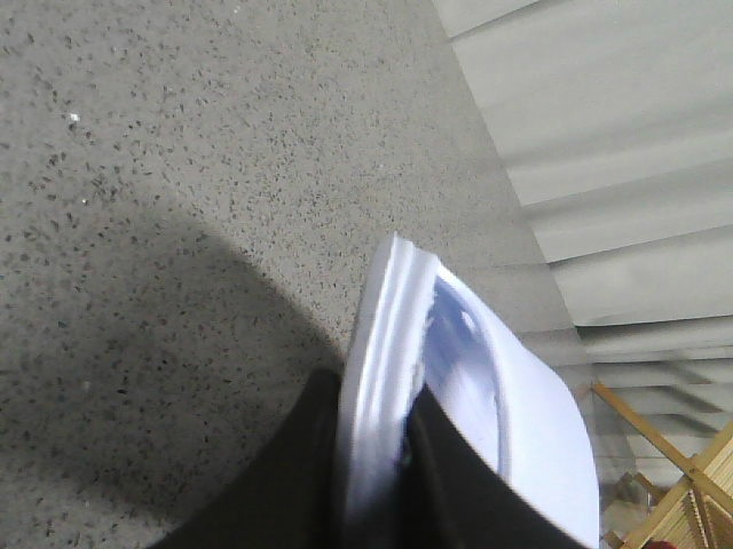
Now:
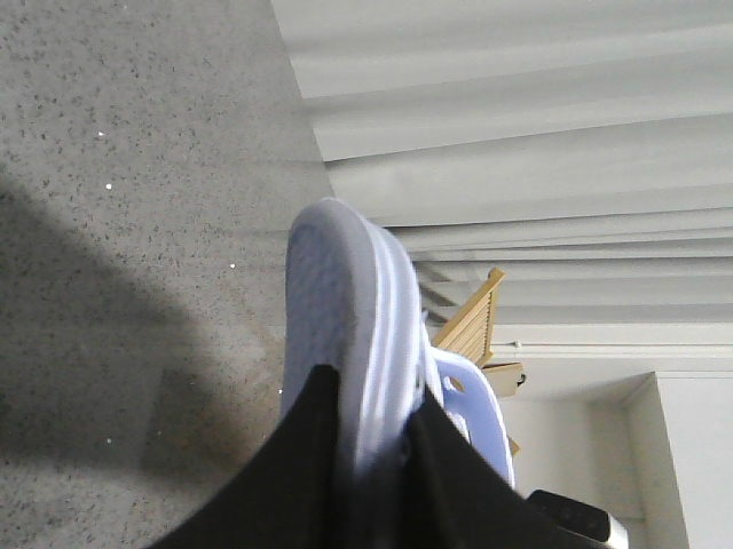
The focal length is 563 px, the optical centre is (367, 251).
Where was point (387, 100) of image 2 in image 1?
[612, 195]
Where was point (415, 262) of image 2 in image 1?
[660, 363]
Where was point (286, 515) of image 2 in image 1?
on the gripper
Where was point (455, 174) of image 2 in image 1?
[702, 262]
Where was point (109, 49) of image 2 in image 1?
[372, 203]
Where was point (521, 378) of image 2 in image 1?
out of view
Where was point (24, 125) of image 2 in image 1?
[321, 276]
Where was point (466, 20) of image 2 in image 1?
[695, 105]
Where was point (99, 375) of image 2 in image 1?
hidden
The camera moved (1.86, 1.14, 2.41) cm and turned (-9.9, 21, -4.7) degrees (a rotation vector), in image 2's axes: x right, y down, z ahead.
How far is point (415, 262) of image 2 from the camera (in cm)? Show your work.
In image 1: (660, 363)
Lens distortion: small
Without the rotation = (660, 363) rotated by (9.9, -21, 4.7) degrees = (423, 270)
Shift in x = 423 − 415 = 8 px, too small to triangulate
Depth ≈ 110.4 cm
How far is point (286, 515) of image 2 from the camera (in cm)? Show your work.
In image 1: it moves with the camera, so can't triangulate
Depth ≈ 6.6 cm
